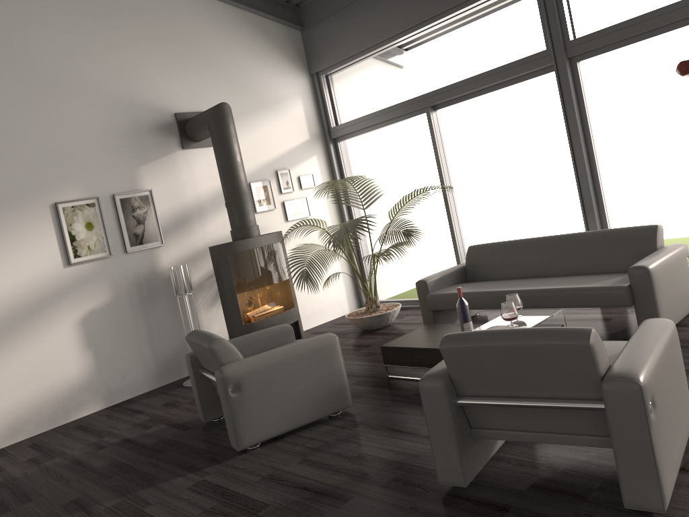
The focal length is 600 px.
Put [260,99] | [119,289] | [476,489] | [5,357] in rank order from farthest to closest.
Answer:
1. [260,99]
2. [119,289]
3. [5,357]
4. [476,489]

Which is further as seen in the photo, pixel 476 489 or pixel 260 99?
pixel 260 99

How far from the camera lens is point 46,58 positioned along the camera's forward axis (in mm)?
5453

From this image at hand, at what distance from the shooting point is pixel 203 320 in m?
6.23

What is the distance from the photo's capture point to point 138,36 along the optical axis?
6.08m

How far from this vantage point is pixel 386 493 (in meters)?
2.79

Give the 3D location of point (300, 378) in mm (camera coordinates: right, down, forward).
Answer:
(-282, 917, 3817)

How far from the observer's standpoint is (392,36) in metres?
6.57

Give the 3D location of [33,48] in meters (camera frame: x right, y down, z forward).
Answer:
(-2.81, -1.68, 5.38)

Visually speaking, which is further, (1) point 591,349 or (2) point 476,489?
(2) point 476,489

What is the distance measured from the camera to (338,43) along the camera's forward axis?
7.14 m

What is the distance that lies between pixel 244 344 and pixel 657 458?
2997 mm

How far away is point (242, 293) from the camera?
6.20 metres

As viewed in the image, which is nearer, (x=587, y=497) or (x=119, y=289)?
(x=587, y=497)

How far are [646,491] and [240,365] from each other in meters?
2.30

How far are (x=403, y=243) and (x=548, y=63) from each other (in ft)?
7.26

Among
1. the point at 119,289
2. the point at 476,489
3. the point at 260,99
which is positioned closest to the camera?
the point at 476,489

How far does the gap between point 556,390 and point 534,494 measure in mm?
496

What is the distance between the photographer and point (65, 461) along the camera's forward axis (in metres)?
4.22

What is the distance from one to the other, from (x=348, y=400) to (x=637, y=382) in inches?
85.8

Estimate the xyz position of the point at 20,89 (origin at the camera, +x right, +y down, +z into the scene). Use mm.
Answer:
(-2865, -1286, 5273)

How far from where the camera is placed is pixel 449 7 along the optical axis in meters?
5.97

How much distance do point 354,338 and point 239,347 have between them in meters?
1.92
